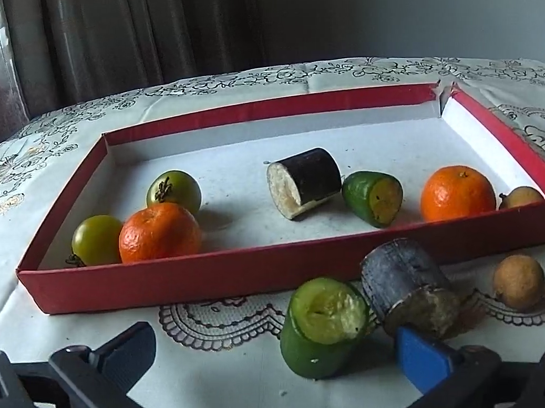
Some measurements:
**Does the green cucumber chunk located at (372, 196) have to move left or right to be centred horizontally in the picture?
(A) right
(B) left**
B

**Is the green cucumber chunk narrow enough to grasp if the fingers open to 1 cm?
(A) No
(B) Yes**
A

**With the green cucumber chunk as reference, select right or left: where is the orange located at (162, 229) in the image?
(A) right
(B) left**
B

